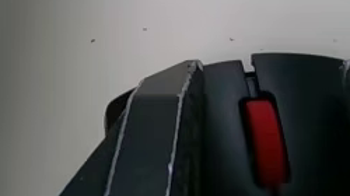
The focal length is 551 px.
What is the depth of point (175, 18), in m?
0.122
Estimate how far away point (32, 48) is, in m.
0.116
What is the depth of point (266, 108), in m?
0.095
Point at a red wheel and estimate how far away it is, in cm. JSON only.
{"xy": [261, 138], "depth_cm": 9.2}
